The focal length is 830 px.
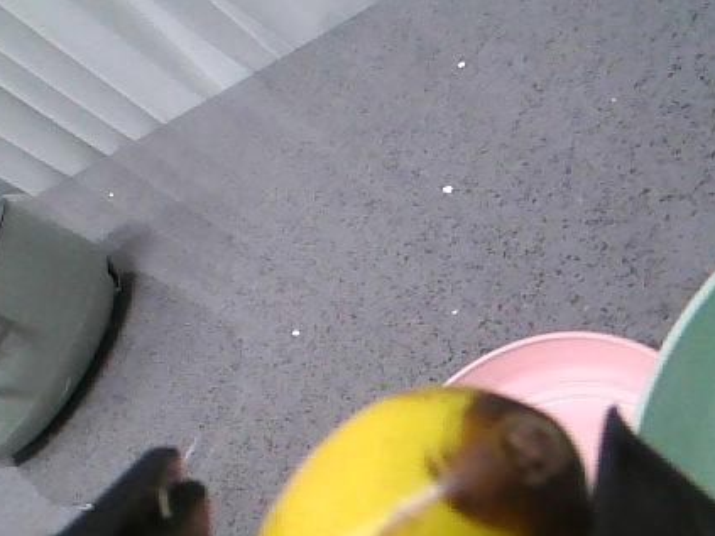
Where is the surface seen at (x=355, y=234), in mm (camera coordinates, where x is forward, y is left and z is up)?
(588, 1, 24)

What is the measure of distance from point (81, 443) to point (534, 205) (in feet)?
1.589

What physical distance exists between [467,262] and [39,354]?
0.473 metres

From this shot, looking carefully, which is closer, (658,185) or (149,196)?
(658,185)

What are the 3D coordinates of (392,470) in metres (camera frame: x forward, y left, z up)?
(0.091, -0.004, -0.022)

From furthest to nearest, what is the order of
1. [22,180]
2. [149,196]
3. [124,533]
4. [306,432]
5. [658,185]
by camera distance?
[22,180] → [149,196] → [306,432] → [658,185] → [124,533]

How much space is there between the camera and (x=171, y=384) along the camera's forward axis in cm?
67.9

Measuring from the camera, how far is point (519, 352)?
377 millimetres

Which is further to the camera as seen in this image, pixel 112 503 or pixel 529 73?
pixel 529 73

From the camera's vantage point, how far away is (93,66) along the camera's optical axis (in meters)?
1.009

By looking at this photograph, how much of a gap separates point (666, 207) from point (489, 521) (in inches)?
13.37

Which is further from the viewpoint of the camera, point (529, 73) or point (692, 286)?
point (529, 73)

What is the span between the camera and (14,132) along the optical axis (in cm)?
123.6

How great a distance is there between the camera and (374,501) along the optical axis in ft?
0.293

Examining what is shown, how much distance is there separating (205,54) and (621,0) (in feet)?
1.752

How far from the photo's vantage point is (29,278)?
78.6cm

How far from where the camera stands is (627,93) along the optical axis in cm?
45.6

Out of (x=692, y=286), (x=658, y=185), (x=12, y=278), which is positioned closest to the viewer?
(x=692, y=286)

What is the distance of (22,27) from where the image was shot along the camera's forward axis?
38.65 inches

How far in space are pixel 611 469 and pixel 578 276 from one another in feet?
1.046

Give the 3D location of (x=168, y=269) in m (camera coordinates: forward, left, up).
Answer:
(0.811, 0.183, -0.002)

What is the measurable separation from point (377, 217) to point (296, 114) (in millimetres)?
238

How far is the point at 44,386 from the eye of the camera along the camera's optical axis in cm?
78.7
